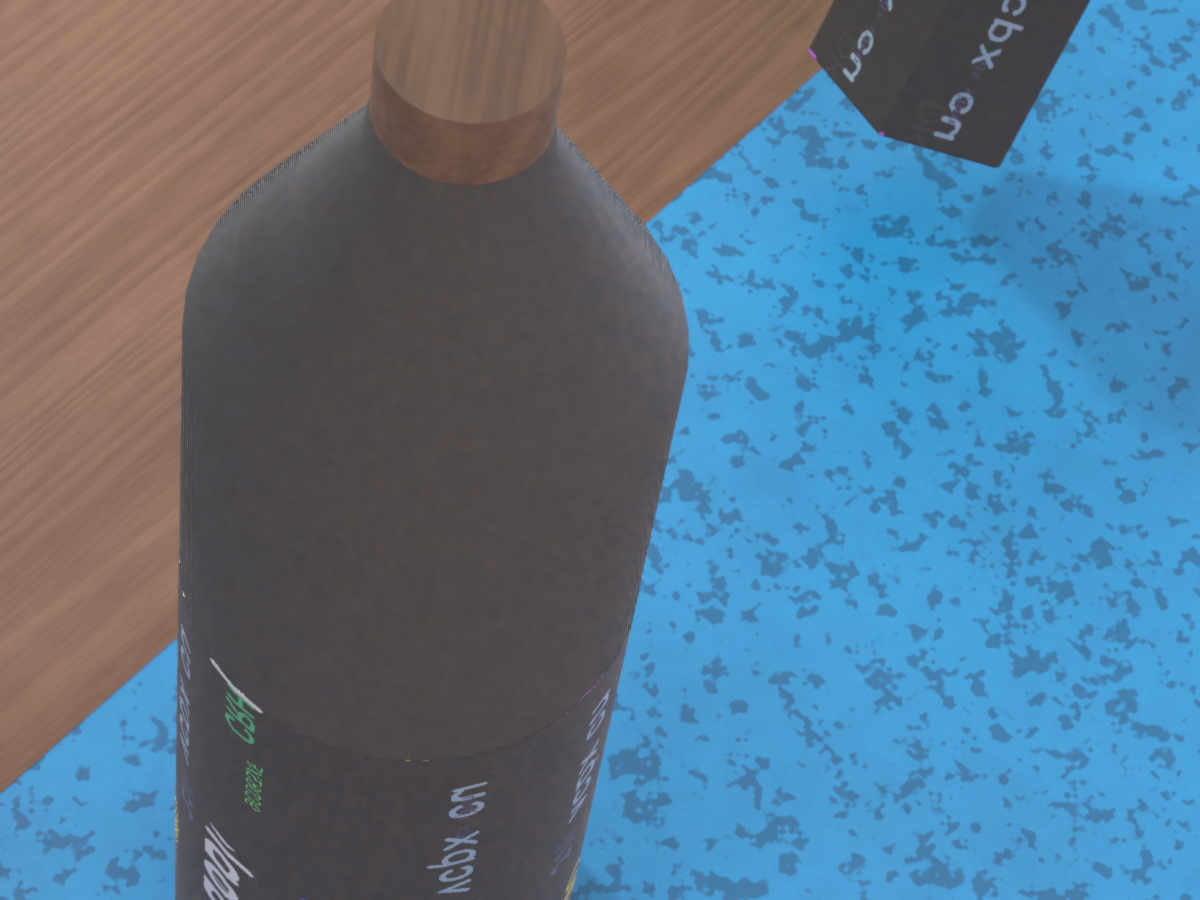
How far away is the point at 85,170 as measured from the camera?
3.077 feet

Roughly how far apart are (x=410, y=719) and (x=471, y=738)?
0.049 ft

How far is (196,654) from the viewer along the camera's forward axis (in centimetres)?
70.1

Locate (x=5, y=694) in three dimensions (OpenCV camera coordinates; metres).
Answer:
(-0.137, 0.056, 0.856)

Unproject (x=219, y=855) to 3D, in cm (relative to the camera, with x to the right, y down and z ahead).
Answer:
(-7.7, 8.2, 75.3)

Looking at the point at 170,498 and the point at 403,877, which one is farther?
the point at 170,498

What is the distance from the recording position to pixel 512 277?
1.959ft

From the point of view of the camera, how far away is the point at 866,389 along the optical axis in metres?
0.927

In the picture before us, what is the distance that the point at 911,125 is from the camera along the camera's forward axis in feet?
2.979

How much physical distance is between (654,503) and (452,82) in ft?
0.381

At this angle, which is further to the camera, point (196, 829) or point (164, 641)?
point (164, 641)

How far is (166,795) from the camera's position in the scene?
2.780 feet

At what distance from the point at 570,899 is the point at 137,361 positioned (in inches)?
6.93

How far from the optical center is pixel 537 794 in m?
0.716

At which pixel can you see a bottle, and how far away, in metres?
(416,485), 0.613 metres

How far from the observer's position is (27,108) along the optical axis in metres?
0.946

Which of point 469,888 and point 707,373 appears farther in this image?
point 707,373
